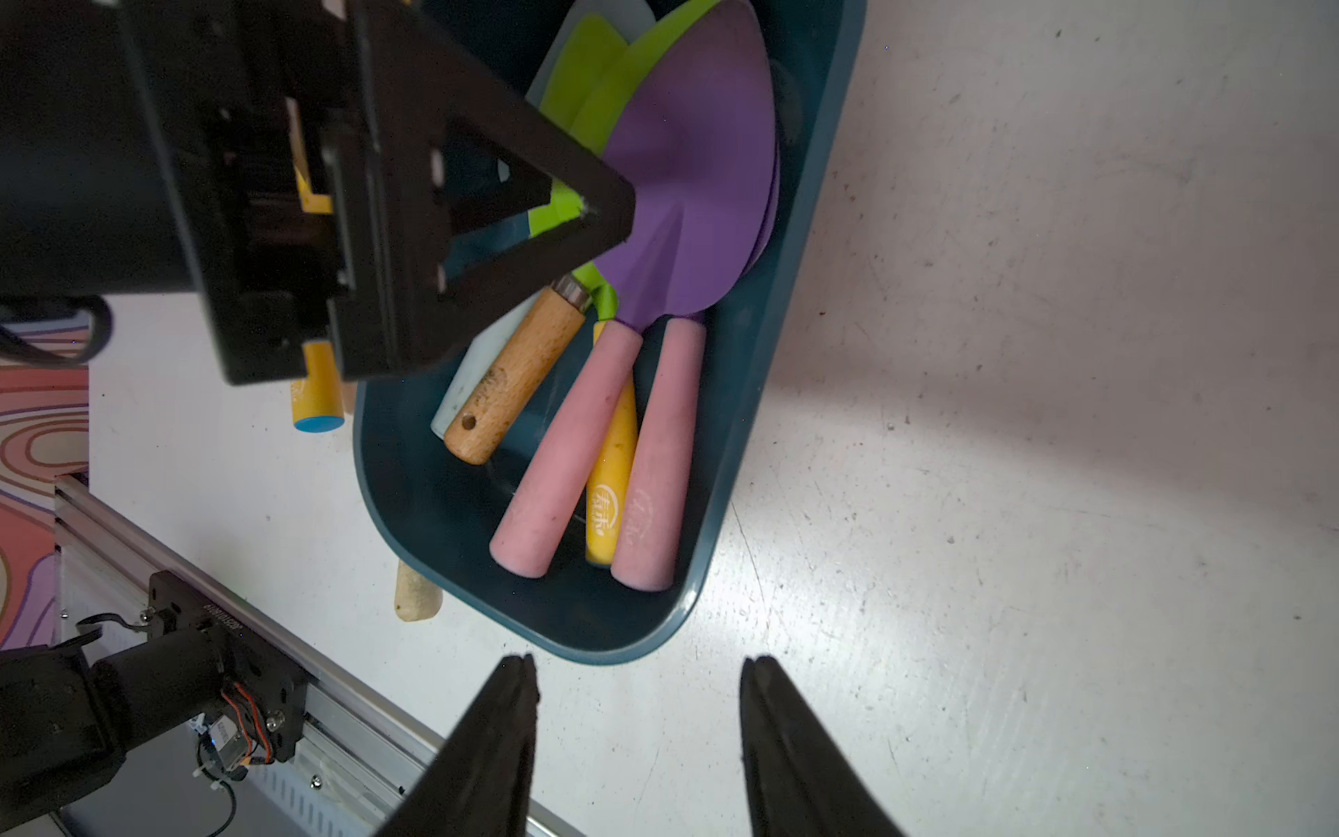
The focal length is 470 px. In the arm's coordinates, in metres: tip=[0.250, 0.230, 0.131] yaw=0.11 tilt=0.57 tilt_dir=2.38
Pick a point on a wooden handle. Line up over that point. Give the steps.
Wooden handle: pixel (555, 318)
Where the gripper would land: (755, 529)
Offset right in the picture ≈ -0.081 m
Offset up in the picture ≈ 0.085 m
Picture right, in the arm's axes = (cos(yaw), sin(yaw)) = (cos(0.11), sin(0.11)) = (0.994, 0.110)
Picture up, in the arm's axes = (-sin(yaw), cos(yaw)) = (-0.110, 0.994)
Move = offset right × picture right + offset up × picture up = -0.081 × (0.994, 0.110) + 0.085 × (-0.110, 0.994) = (-0.090, 0.076) m
Target = tip + move = (0.250, 0.230) + (-0.090, 0.076) = (0.160, 0.306) m
Length of the move = √((-0.090)² + 0.076²) = 0.118 m
Already lined up (within 0.02 m)? 0.118 ≥ 0.02, so no
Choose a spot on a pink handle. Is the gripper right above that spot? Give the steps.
Pink handle: pixel (532, 527)
Where the gripper would land: (755, 529)
Offset right in the picture ≈ -0.081 m
Offset up in the picture ≈ 0.004 m
Picture right, in the arm's axes = (cos(yaw), sin(yaw)) = (cos(0.11), sin(0.11)) = (0.994, 0.110)
Picture up, in the arm's axes = (-sin(yaw), cos(yaw)) = (-0.110, 0.994)
Move = offset right × picture right + offset up × picture up = -0.081 × (0.994, 0.110) + 0.004 × (-0.110, 0.994) = (-0.081, -0.005) m
Target = tip + move = (0.250, 0.230) + (-0.081, -0.005) = (0.169, 0.225) m
Length of the move = √((-0.081)² + (-0.005)²) = 0.081 m
Lined up (within 0.02 m)? 0.081 ≥ 0.02, so no
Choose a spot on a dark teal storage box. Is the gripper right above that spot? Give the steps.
Dark teal storage box: pixel (434, 501)
Where the gripper would land: (755, 529)
Offset right in the picture ≈ -0.142 m
Offset up in the picture ≈ 0.008 m
Picture right, in the arm's axes = (cos(yaw), sin(yaw)) = (cos(0.11), sin(0.11)) = (0.994, 0.110)
Picture up, in the arm's axes = (-sin(yaw), cos(yaw)) = (-0.110, 0.994)
Move = offset right × picture right + offset up × picture up = -0.142 × (0.994, 0.110) + 0.008 × (-0.110, 0.994) = (-0.142, -0.008) m
Target = tip + move = (0.250, 0.230) + (-0.142, -0.008) = (0.108, 0.222) m
Length of the move = √((-0.142)² + (-0.008)²) = 0.142 m
Lined up (within 0.02 m)? 0.142 ≥ 0.02, so no
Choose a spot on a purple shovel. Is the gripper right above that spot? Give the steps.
Purple shovel: pixel (690, 146)
Where the gripper would land: (755, 529)
Offset right in the picture ≈ -0.022 m
Offset up in the picture ≈ 0.146 m
Picture right, in the arm's axes = (cos(yaw), sin(yaw)) = (cos(0.11), sin(0.11)) = (0.994, 0.110)
Picture up, in the arm's axes = (-sin(yaw), cos(yaw)) = (-0.110, 0.994)
Move = offset right × picture right + offset up × picture up = -0.022 × (0.994, 0.110) + 0.146 × (-0.110, 0.994) = (-0.038, 0.143) m
Target = tip + move = (0.250, 0.230) + (-0.038, 0.143) = (0.212, 0.373) m
Length of the move = √((-0.038)² + 0.143²) = 0.148 m
Lined up (within 0.02 m)? 0.148 ≥ 0.02, so no
